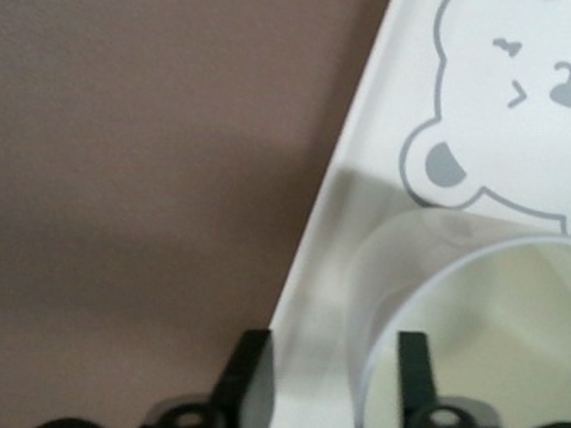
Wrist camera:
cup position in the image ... (x=556, y=323)
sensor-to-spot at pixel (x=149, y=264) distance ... 21.3cm
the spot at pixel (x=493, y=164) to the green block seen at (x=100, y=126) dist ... no green block in this image
